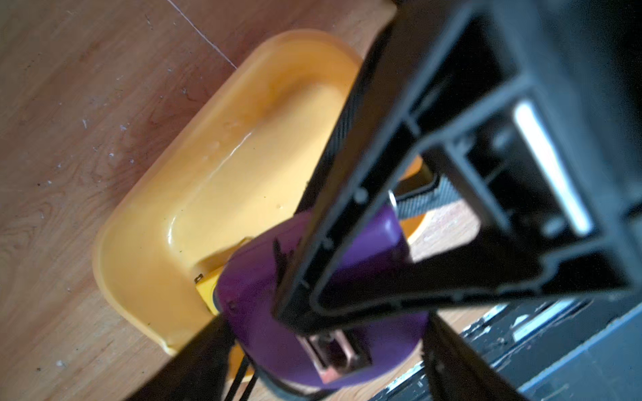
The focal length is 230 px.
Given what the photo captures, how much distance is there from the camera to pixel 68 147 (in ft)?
0.672

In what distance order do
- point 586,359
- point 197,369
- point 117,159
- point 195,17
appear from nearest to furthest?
point 197,369 → point 195,17 → point 117,159 → point 586,359

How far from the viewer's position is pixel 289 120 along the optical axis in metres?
0.211

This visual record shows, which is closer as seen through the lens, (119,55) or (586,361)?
(119,55)

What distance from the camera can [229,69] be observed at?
0.651 feet

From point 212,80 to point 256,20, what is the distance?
6.1 centimetres

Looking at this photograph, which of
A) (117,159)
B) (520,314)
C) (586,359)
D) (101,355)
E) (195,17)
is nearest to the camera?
(195,17)

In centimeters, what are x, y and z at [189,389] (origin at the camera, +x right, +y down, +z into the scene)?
(-4.2, 5.7, 7.4)

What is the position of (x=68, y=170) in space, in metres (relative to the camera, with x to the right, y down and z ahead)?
(-0.232, -0.026, 0.209)

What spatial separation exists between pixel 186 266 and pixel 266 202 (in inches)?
4.13

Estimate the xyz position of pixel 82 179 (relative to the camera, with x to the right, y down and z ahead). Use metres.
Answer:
(-0.221, -0.019, 0.211)

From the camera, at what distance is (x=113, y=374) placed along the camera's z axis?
0.259 meters

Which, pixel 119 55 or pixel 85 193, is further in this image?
pixel 85 193

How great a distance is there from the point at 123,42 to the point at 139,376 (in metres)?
0.323

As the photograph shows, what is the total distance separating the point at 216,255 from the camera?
23.4 cm

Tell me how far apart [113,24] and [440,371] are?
307 millimetres

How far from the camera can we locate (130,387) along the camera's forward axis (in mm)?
264

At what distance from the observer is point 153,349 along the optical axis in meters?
0.255

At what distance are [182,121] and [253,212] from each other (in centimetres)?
10.0

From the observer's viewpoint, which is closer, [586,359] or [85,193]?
[85,193]

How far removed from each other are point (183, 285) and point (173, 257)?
0.029 metres

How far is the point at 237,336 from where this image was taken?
3.80 inches

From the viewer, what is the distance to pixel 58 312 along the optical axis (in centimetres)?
23.9
